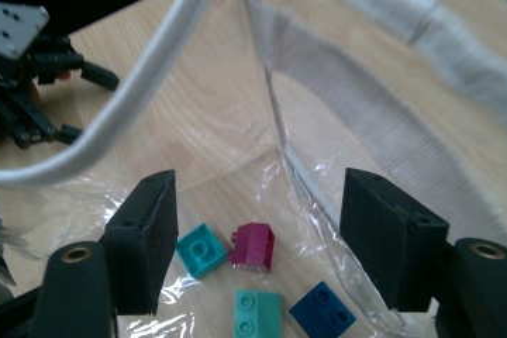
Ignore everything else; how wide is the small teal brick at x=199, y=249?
3.2 centimetres, roughly.

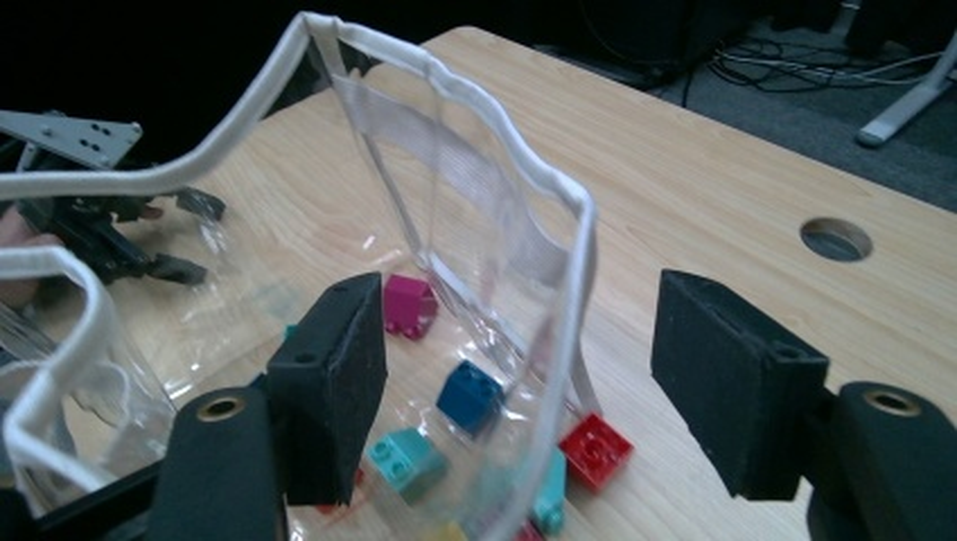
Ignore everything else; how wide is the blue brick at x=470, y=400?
3.3 centimetres, roughly.

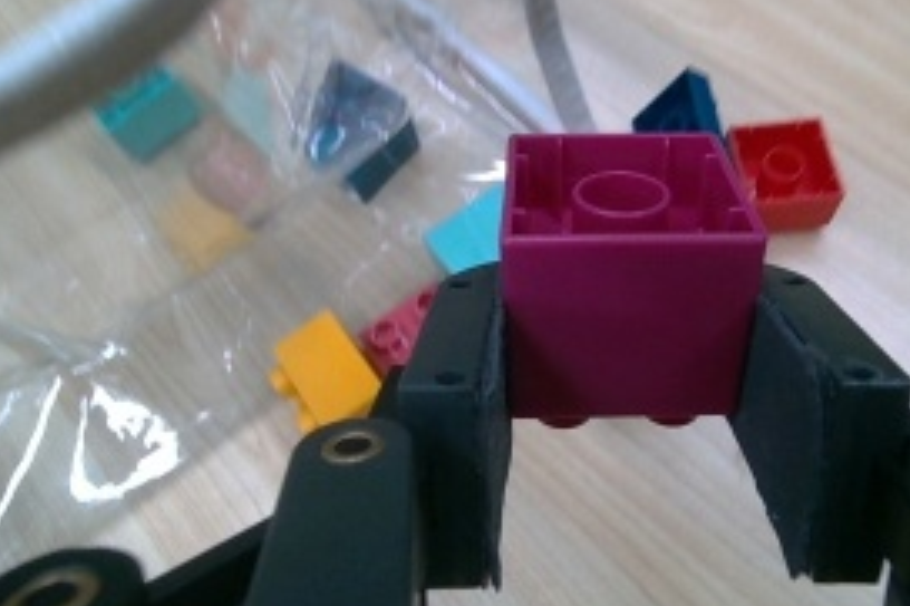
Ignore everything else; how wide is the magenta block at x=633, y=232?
3.1 centimetres, roughly.

